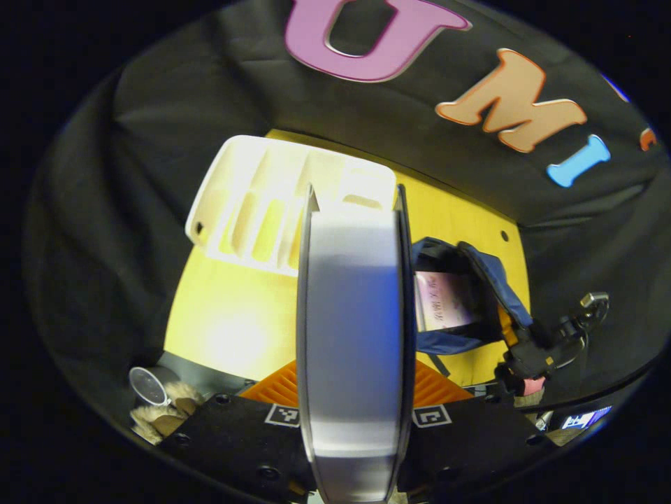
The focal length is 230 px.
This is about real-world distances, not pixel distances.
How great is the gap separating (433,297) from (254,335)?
16.67 inches

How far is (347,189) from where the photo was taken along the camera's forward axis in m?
0.406

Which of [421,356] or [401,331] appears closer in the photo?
[401,331]

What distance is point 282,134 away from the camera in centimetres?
61.7

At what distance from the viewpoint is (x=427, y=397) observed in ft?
0.246

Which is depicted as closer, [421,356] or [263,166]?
[263,166]

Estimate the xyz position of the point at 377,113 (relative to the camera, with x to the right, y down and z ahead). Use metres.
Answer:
(0.085, -0.360, 0.413)

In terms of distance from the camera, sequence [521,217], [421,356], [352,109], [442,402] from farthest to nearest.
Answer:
[521,217] > [421,356] > [352,109] > [442,402]

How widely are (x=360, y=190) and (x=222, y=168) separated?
265 millimetres

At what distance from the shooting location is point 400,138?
0.490 meters

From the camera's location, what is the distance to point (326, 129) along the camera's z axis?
51.9 centimetres

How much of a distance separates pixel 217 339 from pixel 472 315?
2.057ft

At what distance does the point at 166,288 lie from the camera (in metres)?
0.719

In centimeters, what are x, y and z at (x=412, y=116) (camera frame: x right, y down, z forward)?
(16.3, -34.7, 39.5)

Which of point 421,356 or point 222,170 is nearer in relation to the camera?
point 222,170

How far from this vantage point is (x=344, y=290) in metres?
0.076

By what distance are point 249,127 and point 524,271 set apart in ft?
3.974

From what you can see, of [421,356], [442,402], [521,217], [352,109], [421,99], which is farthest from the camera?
[521,217]

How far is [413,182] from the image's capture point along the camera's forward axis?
702mm

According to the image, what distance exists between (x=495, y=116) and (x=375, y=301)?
53.1 centimetres

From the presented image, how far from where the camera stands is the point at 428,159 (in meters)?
0.554

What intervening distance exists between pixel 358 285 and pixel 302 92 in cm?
52.3

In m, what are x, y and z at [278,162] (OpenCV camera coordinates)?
(-0.118, -0.204, 0.408)
